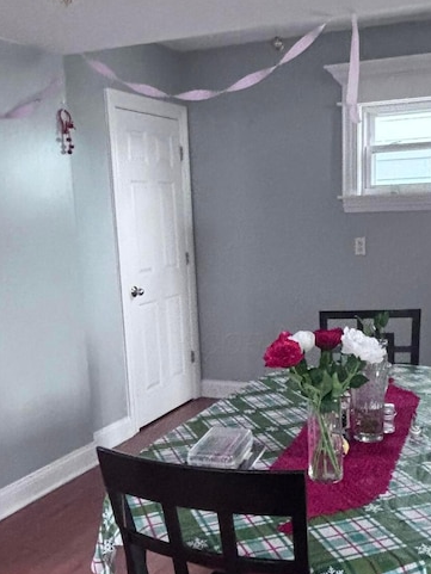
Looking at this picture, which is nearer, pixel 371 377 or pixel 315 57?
pixel 371 377

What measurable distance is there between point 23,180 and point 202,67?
6.20ft

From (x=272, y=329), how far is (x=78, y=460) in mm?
1634

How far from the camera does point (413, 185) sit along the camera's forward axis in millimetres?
4023

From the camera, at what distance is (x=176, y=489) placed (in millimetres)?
1147

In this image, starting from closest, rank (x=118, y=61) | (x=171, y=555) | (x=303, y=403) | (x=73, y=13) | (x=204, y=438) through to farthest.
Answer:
(x=171, y=555) → (x=204, y=438) → (x=303, y=403) → (x=73, y=13) → (x=118, y=61)

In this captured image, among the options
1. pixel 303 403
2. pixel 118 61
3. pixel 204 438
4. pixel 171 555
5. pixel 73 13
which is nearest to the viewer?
pixel 171 555

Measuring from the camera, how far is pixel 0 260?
10.2 ft

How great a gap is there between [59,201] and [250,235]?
1.50m

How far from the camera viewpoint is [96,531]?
2.89 metres

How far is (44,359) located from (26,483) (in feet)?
2.02

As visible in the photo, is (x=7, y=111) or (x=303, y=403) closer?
(x=303, y=403)

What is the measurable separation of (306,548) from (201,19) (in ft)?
7.73

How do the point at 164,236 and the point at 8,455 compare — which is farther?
the point at 164,236

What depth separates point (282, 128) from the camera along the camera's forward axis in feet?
14.4

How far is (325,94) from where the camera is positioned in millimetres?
4224

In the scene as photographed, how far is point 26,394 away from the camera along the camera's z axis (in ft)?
10.6

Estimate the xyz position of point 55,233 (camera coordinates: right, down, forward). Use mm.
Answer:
(-810, -266, 3439)

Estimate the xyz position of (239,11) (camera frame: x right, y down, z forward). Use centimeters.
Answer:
(10, -110, 275)

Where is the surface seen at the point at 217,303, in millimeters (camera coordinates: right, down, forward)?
(20, 125, 4730)

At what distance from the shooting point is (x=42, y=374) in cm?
333

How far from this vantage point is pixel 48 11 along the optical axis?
275 centimetres

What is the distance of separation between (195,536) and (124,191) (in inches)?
118
